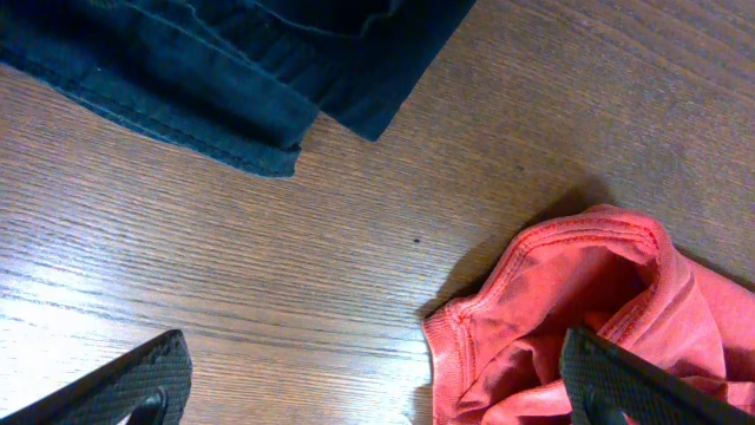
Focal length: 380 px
Which way, closer to the camera or farther from it, must the wrinkled orange cloth @ 593,270 be carried to arrive at the navy garment @ 216,74? Format: JSON
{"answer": "closer"}

Which way do you shift the gripper sideways to narrow the gap between it and the navy garment @ 216,74? Format: JSON
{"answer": "left"}

Answer left or right: which side of the hand is the wrinkled orange cloth @ 593,270 on in the photo? Format: JSON
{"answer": "right"}

Answer up or down. In the frame, which way is the wrinkled orange cloth @ 593,270 from the navy garment @ 216,74? Format: JSON
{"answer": "down"}

